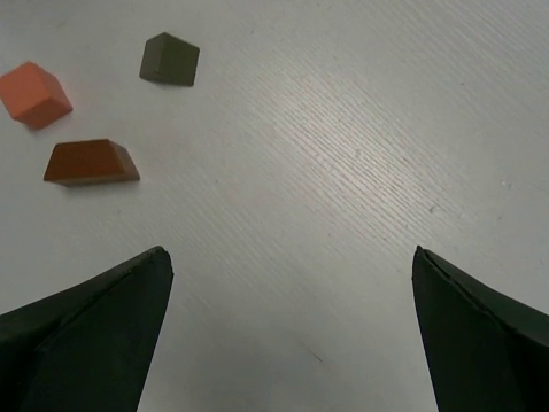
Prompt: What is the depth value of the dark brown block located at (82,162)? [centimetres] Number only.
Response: 28.8

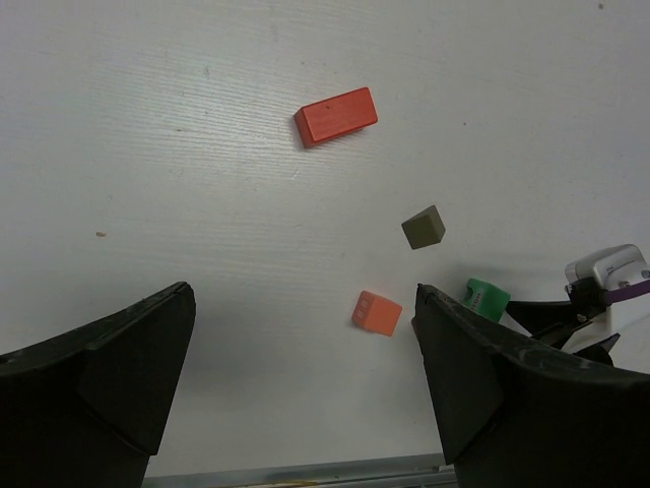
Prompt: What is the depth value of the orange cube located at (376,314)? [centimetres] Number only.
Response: 34.8

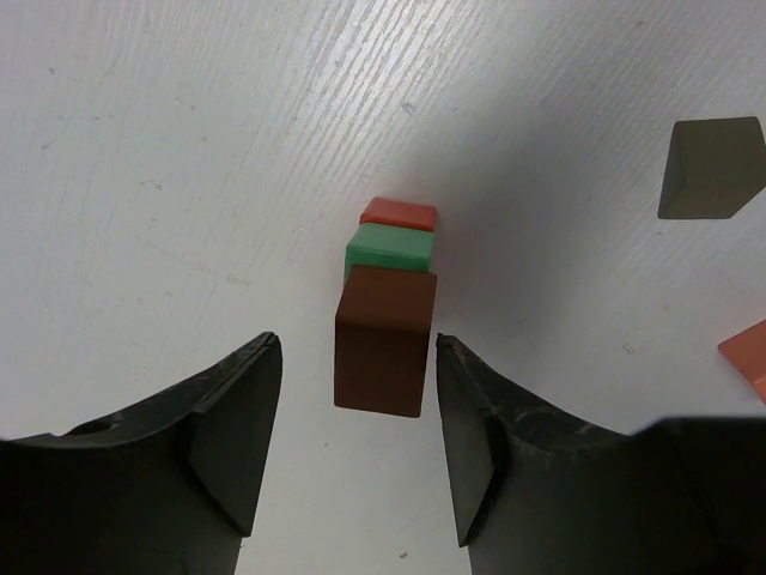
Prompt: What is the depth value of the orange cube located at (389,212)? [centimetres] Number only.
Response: 19.4

